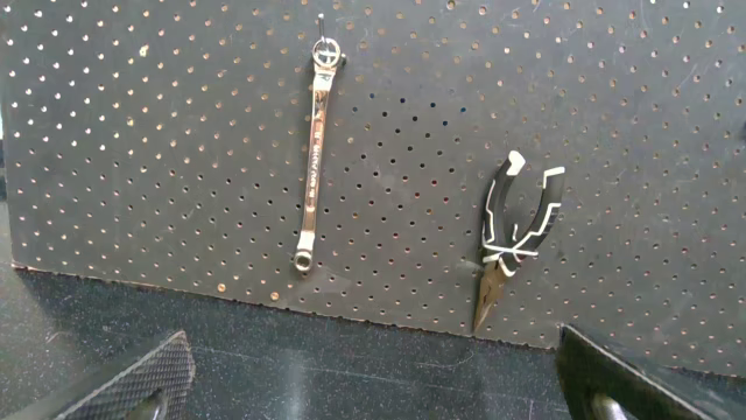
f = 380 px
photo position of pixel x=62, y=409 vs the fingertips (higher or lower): lower
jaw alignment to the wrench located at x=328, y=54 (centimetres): left by 5, then up by 5
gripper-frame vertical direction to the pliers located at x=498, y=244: down
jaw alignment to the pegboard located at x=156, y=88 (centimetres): left by 20, then up by 2
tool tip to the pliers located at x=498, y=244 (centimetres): 26
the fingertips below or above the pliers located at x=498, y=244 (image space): below
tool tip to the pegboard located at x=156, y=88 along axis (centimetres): 25
